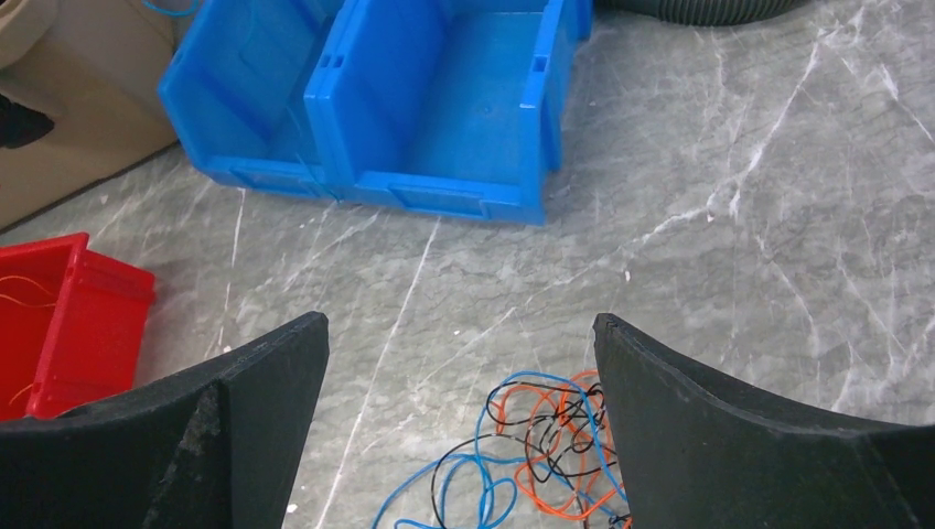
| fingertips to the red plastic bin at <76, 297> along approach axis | 13.4cm |
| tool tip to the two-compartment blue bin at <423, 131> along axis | 28.3cm |
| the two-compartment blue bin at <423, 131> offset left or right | left: 4.2cm |
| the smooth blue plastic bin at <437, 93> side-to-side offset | left: 3.1cm |
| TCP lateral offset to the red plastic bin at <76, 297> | left: 30.6cm |
